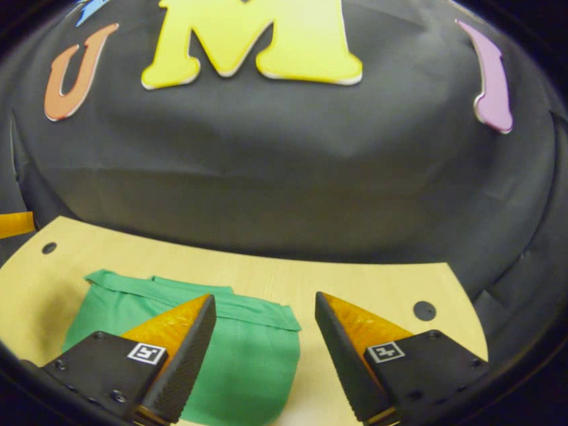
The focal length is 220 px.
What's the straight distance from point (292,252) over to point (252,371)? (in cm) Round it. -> 27
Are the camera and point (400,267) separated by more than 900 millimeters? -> No
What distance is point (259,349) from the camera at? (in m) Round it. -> 0.22
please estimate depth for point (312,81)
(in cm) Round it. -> 25
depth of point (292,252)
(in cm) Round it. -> 42
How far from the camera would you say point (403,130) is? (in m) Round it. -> 0.27
